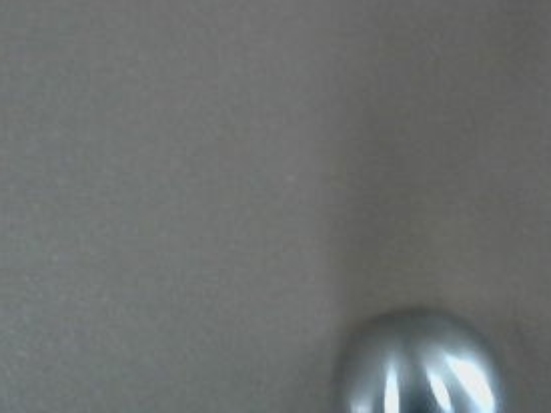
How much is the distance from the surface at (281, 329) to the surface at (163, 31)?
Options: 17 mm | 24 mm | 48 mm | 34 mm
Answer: 48 mm
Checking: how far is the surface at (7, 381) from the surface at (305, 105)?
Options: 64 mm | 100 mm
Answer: 64 mm
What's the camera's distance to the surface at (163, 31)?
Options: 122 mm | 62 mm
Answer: 122 mm
